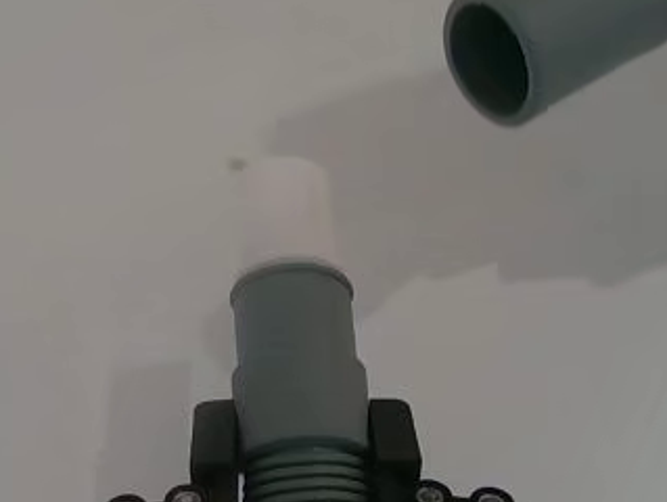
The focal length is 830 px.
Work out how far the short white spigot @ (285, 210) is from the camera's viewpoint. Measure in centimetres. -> 16.9 cm.
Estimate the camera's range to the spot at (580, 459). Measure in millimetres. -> 198 mm.
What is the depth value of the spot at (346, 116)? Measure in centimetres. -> 25.0 cm.
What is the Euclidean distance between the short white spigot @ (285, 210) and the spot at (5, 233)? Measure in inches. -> 4.4 in.
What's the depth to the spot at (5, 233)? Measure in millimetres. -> 238 mm.
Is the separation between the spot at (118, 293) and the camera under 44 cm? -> Yes.
